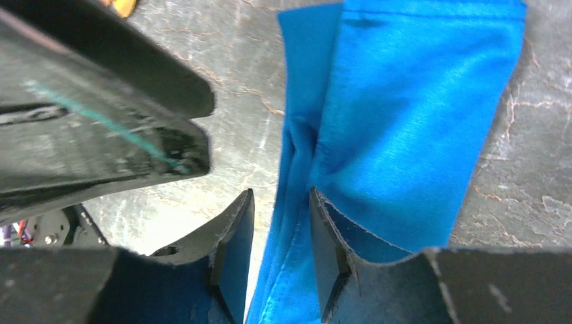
What is the Euclidean distance between the spot at (162, 129) and the napkin at (405, 134) (inches)?
Answer: ~4.2 in
Assess if the spot at (548, 160) is at a larger distance from the camera than the spot at (220, 75). Write 1 for yes and 0 for no.
Answer: 0
How far do you reckon the spot at (84, 181) is from the spot at (106, 25) (inches)?
Answer: It's about 2.1 in.
Determine whether the napkin at (405, 134) or the spot at (162, 129) is closer to the camera.
Answer: I'd say the spot at (162, 129).
